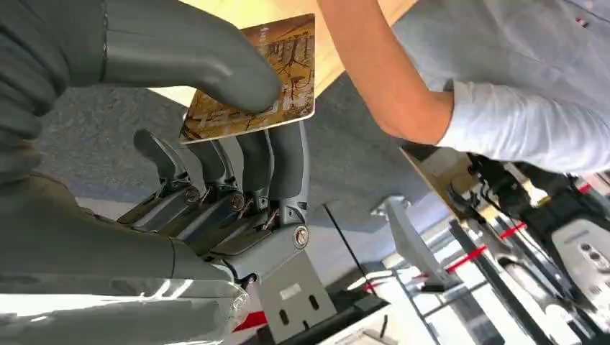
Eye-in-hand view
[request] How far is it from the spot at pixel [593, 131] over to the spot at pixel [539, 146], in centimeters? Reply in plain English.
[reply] Straight-line distance, the spot at pixel [593, 131] to the spot at pixel [539, 146]: 6.0 centimeters.
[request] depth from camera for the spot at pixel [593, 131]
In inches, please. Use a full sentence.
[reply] The range from the camera to the spot at pixel [593, 131] is 14.8 inches.
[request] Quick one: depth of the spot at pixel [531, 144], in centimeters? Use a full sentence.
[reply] Along the camera's viewing axis, the spot at pixel [531, 144] is 38.6 centimeters out.
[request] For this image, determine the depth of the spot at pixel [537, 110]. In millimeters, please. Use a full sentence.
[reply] The distance from the camera to the spot at pixel [537, 110] is 376 millimeters.
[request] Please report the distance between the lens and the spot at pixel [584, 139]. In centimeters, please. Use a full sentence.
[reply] Along the camera's viewing axis, the spot at pixel [584, 139] is 37.6 centimeters out.
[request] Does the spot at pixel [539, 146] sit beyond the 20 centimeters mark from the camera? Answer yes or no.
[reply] Yes.
